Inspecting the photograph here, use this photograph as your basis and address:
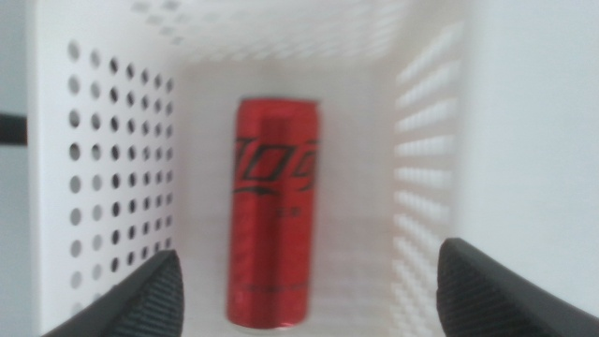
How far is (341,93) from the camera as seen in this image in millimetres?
270

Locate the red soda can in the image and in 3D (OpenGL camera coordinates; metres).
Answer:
(274,233), at (-0.015, -0.034, -0.226)

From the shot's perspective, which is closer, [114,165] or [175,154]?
[114,165]

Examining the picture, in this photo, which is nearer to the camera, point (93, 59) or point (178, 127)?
point (93, 59)

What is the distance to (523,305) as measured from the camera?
81 millimetres

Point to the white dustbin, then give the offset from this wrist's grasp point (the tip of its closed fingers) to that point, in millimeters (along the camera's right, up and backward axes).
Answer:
[426, 140], offset (62, 45, -109)

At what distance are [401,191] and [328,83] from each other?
82 millimetres

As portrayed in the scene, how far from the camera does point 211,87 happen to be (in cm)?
27.8

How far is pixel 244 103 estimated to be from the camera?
227 millimetres

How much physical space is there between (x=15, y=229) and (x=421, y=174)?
27.6 cm

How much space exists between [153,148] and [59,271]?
0.295 feet

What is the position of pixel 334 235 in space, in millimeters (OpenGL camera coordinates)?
(20, -41, -271)

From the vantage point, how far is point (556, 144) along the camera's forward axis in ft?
0.960

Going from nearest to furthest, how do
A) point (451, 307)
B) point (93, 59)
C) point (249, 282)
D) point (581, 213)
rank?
point (451, 307), point (93, 59), point (249, 282), point (581, 213)

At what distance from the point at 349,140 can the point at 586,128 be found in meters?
0.165

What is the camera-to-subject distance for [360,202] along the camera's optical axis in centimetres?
27.0

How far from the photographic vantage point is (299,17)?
8.58 inches

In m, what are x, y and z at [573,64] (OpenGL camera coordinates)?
(0.185, 0.073, -0.291)

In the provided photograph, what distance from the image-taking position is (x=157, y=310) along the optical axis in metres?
0.100
